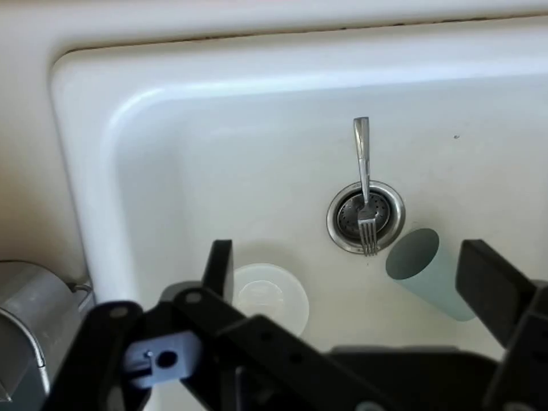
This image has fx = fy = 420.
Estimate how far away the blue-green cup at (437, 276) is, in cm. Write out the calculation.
Physical size ≈ 7.4 cm
Edges: (422, 299), (452, 254)
Size in pixels = sqrt((452 - 422)^2 + (299 - 254)^2) = 54 px
Distance from the camera = focal length * physical size / size in pixels = 420 * 7.4 / 54 = 57.6 cm
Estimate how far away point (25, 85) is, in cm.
37.1
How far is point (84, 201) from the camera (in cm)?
39.3
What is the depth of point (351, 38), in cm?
34.8
